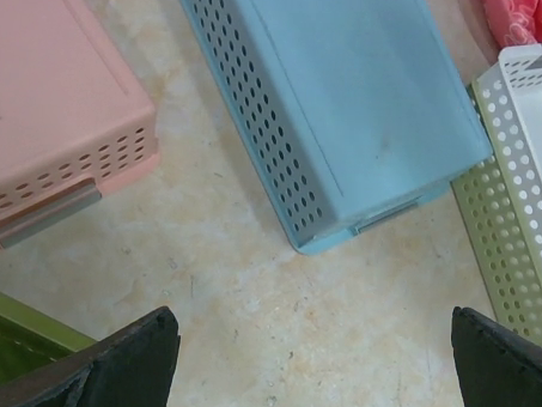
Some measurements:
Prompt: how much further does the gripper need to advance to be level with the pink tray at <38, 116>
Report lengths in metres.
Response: 0.179 metres forward.

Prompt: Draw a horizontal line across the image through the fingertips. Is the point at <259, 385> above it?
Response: No.

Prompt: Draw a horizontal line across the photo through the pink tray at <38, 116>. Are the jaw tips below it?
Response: Yes.

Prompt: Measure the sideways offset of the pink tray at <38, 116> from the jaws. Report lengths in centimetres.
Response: Best guess: 17.9 centimetres left.

